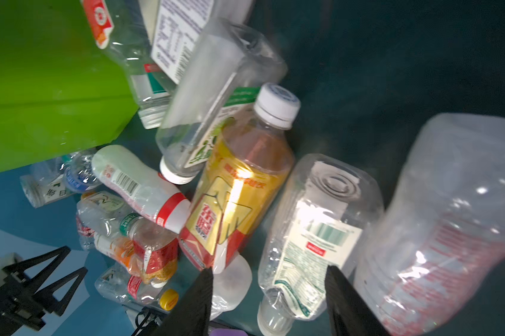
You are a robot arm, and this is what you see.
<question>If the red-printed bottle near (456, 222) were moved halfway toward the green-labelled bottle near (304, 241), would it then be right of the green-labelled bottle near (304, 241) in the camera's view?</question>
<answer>yes</answer>
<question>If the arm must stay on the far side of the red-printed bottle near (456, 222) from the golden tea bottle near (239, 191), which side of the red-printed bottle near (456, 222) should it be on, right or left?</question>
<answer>right</answer>
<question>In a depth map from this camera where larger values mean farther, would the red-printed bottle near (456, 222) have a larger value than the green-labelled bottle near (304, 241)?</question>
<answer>no</answer>
